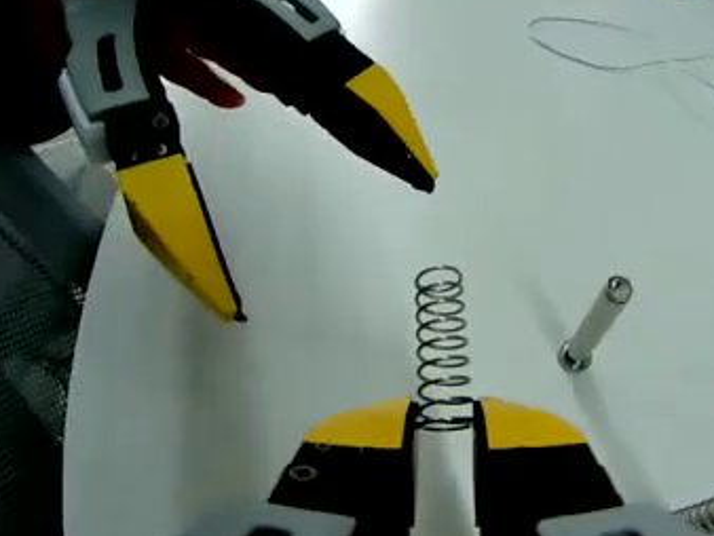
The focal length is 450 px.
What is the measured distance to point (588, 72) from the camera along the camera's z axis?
36.4cm

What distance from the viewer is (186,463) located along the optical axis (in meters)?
0.171

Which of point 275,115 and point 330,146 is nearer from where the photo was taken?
point 330,146

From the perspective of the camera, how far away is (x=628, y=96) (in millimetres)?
337

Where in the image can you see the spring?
[440,336]

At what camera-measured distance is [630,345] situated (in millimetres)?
190

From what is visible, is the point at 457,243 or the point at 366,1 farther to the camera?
the point at 366,1

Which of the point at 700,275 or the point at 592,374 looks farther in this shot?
the point at 700,275

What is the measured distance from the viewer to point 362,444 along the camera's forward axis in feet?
0.283

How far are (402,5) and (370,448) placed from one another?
53.8 centimetres

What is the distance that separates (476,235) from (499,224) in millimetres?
17

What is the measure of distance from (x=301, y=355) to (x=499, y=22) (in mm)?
448

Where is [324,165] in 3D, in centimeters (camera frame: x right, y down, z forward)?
(-2.2, -6.6, 28.7)

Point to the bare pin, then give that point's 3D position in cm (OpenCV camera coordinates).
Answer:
(592, 328), at (9.4, 2.8, 16.2)

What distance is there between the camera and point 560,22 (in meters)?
0.452

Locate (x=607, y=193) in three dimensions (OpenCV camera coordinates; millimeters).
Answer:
(165, -46, 258)

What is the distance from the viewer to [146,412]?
0.186 meters

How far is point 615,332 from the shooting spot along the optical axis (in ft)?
0.641

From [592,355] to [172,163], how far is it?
0.629ft
